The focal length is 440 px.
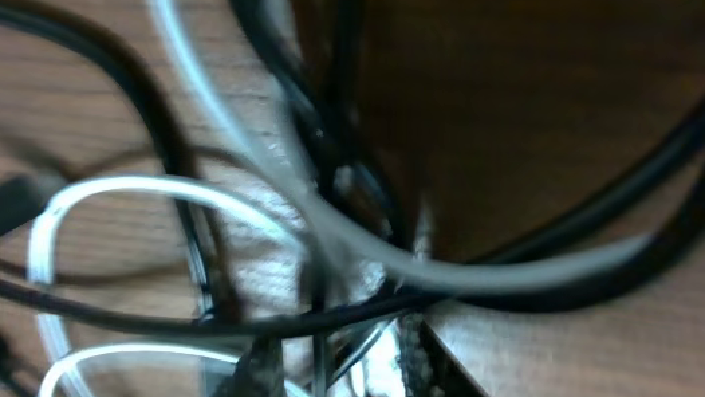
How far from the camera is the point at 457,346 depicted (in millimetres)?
98

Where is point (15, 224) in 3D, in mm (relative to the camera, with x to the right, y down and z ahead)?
(-86, 7, 107)

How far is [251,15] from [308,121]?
20 mm

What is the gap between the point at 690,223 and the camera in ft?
0.25

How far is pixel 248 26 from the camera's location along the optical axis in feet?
0.25

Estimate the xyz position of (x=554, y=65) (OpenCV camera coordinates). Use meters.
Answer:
(0.032, -0.021, 0.071)

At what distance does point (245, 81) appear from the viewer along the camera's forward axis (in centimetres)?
8.1

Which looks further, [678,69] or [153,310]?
[153,310]

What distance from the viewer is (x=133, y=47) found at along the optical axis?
3.23 inches

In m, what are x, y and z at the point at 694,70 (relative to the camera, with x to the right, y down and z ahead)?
(0.052, -0.019, 0.068)

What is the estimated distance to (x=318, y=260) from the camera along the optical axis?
9.4cm

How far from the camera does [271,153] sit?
0.282 ft

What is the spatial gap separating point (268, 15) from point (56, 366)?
12.7cm

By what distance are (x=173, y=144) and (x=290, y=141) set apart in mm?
26

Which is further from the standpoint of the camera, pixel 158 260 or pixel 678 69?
pixel 158 260

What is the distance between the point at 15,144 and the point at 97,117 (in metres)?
0.03

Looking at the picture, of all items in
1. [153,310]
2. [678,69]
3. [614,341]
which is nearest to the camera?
[678,69]

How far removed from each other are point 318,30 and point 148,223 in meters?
0.06

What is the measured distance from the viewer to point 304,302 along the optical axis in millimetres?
100

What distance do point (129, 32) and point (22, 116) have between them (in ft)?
0.12

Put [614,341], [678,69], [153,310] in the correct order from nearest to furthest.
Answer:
[678,69] → [614,341] → [153,310]

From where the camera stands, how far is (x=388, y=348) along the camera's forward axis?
0.10m
